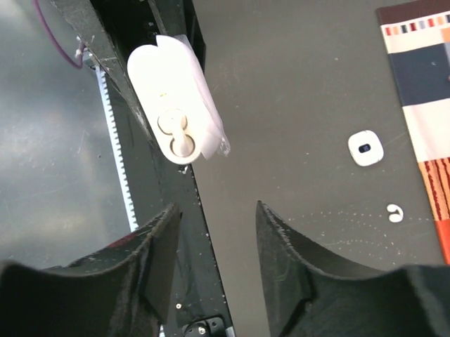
the case real width (inches)	1.5
the case long side (inches)	2.5
nearer to lens (the tiny white earbud / the case)	case
